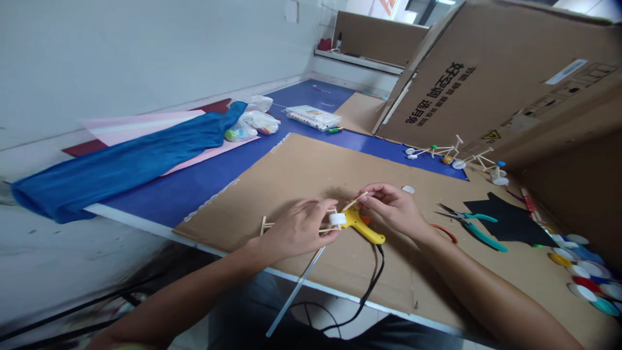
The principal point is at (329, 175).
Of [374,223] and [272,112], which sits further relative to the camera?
[272,112]

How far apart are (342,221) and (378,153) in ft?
1.36

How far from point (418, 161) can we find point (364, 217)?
0.42 metres

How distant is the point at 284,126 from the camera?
0.63 meters

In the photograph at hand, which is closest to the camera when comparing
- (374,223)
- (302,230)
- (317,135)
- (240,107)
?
(302,230)

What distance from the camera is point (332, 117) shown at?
0.66m

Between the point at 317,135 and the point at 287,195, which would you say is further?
the point at 317,135

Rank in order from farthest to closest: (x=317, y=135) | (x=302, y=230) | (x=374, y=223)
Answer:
1. (x=317, y=135)
2. (x=374, y=223)
3. (x=302, y=230)

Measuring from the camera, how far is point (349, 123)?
2.352ft

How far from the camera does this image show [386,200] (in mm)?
274

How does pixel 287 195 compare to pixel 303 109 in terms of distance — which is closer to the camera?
pixel 287 195

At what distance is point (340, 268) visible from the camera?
0.28 m

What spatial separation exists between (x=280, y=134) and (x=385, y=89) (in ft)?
3.30

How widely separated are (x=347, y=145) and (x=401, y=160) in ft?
0.74

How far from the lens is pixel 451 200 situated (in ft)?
1.48

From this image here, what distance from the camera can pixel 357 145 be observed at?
61.3 centimetres

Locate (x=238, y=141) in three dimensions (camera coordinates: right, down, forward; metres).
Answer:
(-0.285, -0.142, 0.478)

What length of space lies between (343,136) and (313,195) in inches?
15.70

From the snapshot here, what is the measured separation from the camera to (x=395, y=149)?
636 mm

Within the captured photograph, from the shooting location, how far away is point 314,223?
0.750 ft

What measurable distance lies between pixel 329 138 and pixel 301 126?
14.3 centimetres

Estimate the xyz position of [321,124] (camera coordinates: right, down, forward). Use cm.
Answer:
(-2.8, -27.3, 61.9)

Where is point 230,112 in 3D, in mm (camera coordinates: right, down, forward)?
(-315, -265, 487)
